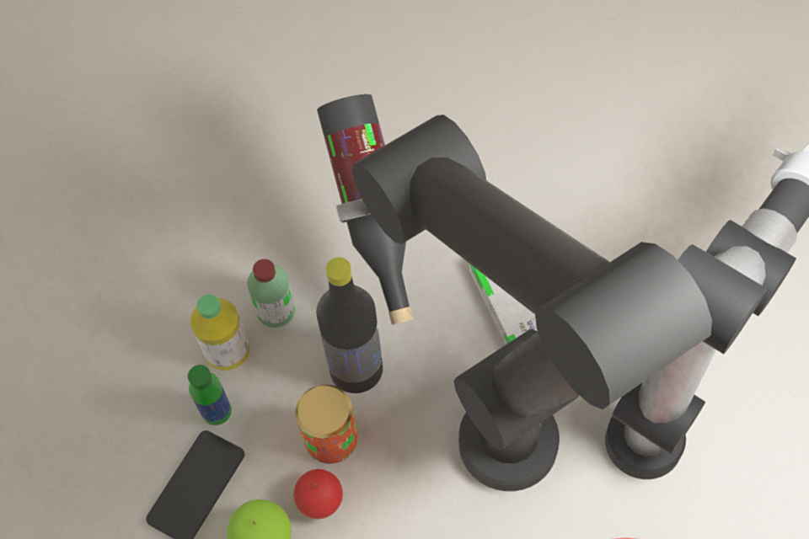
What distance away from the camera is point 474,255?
112.2 centimetres

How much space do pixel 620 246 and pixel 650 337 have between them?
30.29 inches

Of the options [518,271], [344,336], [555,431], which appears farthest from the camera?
[555,431]

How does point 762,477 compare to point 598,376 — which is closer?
point 598,376

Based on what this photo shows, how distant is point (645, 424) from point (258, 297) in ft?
1.794

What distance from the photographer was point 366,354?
1.505 m

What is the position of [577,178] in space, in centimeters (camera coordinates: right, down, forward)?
(26.5, -13.9, 176.0)

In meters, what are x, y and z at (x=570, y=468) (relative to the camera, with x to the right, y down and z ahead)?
(0.224, 0.268, 1.545)

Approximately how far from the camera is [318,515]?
1487 mm

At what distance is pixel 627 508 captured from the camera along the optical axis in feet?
4.976

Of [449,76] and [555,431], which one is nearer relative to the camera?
[555,431]

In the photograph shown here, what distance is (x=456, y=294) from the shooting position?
1.674 m

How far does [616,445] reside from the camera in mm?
1521

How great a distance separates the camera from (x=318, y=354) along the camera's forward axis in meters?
1.636

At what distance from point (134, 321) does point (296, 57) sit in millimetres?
523

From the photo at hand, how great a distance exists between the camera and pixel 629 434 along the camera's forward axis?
1495 millimetres

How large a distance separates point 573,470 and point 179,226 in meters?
0.690
